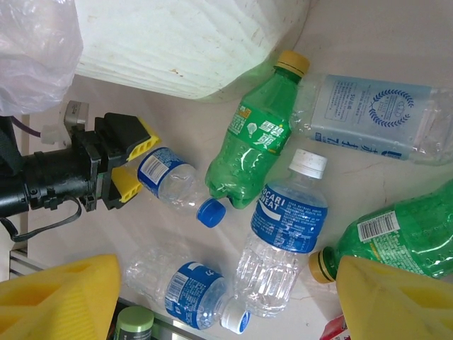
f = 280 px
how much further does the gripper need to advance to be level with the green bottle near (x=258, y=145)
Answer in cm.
approximately 17.5 centimeters

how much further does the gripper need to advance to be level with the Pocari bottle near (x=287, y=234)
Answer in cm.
approximately 12.2 centimeters

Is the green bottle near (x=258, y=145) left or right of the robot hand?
right

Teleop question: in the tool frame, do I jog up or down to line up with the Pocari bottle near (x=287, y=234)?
down

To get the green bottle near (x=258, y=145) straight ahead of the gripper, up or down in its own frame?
down

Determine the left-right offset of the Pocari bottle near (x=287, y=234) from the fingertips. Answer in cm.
right 5.1 centimeters

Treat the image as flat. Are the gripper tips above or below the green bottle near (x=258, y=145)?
below

